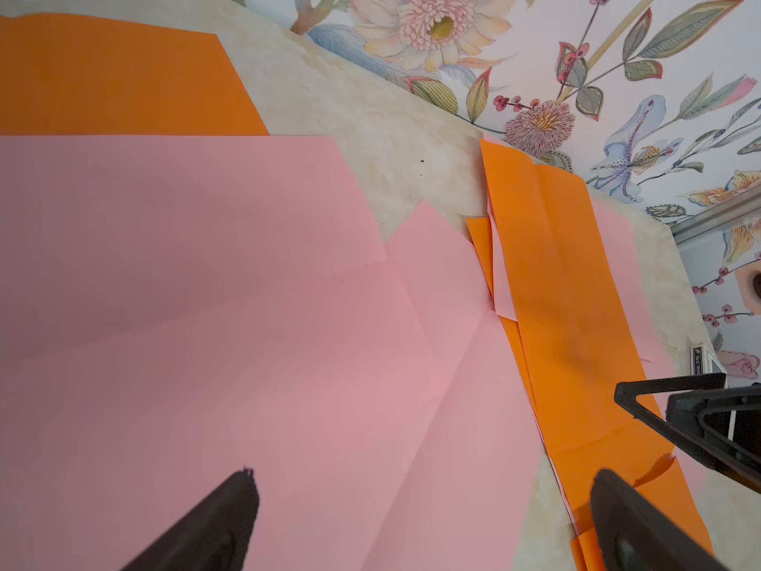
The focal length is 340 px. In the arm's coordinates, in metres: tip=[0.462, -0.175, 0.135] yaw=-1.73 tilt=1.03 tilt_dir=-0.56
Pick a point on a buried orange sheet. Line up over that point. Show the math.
Buried orange sheet: pixel (79, 74)
Spot straight below the gripper: (306, 483)
Error right in the image ≈ -0.153 m
Error up in the image ≈ 0.189 m
Image right, in the arm's axes = (cos(yaw), sin(yaw)) = (cos(-1.73), sin(-1.73)) = (-0.159, -0.987)
Image up, in the arm's axes = (-sin(yaw), cos(yaw)) = (0.987, -0.159)
Move = error right × image right + error up × image up = -0.153 × (-0.159, -0.987) + 0.189 × (0.987, -0.159) = (0.211, 0.121) m
Goal = tip + move = (0.462, -0.175) + (0.211, 0.121) = (0.673, -0.054) m
Distance to move = √(0.211² + 0.121²) = 0.243 m
Already lined up (within 0.02 m)? 0.243 ≥ 0.02, so no
